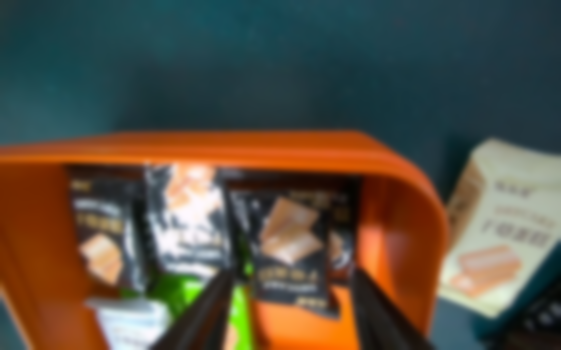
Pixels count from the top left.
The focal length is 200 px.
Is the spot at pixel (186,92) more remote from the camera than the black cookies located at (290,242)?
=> Yep.
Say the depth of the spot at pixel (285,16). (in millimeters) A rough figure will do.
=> 102
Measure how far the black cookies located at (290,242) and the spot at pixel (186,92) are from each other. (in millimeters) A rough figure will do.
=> 103
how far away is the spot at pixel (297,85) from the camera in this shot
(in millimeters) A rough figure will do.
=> 109
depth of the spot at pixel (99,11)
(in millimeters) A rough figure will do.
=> 118
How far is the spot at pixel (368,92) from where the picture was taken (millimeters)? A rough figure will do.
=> 103
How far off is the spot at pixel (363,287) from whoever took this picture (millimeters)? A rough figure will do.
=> 78
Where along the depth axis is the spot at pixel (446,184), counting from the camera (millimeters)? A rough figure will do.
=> 108
